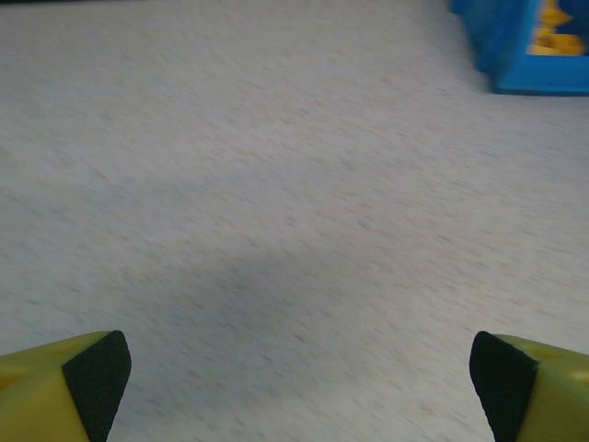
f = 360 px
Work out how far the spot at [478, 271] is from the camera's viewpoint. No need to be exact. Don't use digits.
twelve inches
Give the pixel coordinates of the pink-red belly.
no pink-red belly visible
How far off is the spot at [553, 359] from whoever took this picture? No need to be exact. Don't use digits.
three inches
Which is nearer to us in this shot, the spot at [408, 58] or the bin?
the bin
